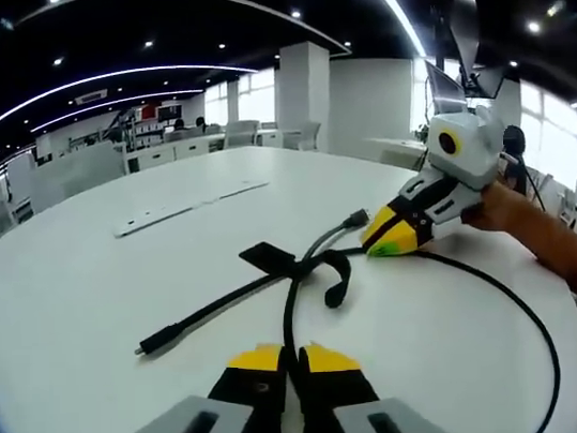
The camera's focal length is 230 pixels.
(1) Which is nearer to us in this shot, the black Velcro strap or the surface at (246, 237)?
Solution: The black Velcro strap.
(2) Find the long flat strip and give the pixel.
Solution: (184, 207)
